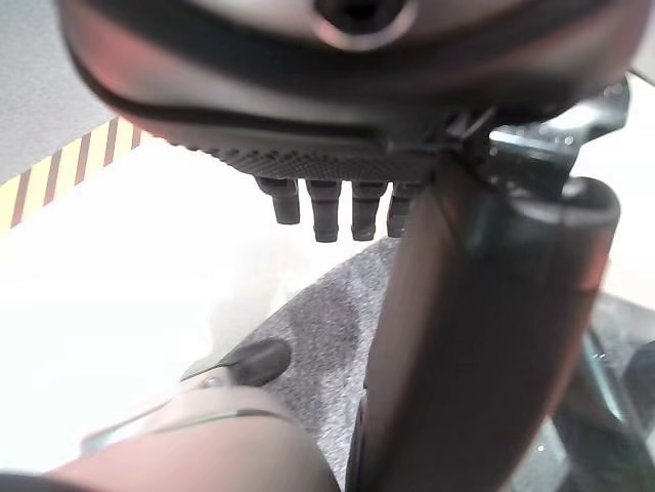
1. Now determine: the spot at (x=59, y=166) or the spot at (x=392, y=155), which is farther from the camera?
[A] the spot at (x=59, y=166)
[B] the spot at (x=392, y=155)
[A]
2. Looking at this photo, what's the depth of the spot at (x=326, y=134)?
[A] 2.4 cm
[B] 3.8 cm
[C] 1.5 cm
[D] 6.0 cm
[D]
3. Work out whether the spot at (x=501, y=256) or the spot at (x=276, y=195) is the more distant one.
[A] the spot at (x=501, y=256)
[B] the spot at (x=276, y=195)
[B]
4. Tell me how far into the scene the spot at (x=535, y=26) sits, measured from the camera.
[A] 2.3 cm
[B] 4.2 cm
[B]
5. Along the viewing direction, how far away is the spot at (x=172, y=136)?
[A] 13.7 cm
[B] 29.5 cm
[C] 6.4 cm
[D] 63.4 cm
[C]
